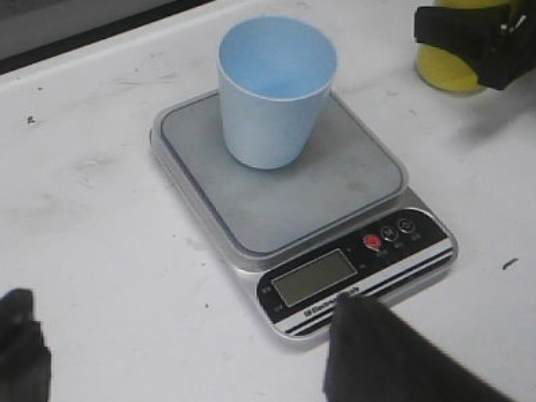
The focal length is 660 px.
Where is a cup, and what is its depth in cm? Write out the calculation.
Position in the image: (277, 61)
Endpoints: (277, 16), (277, 167)
Size in the image = 167 − 16 = 151 px
True size ≈ 9.9 cm
Depth = focal length × true size ÷ size in the image = 660 × 9.9 ÷ 151 = 43.3 cm
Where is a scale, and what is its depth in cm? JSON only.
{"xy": [309, 231], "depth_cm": 43.2}
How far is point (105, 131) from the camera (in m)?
0.529
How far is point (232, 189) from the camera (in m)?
0.449
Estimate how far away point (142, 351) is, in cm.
41.6
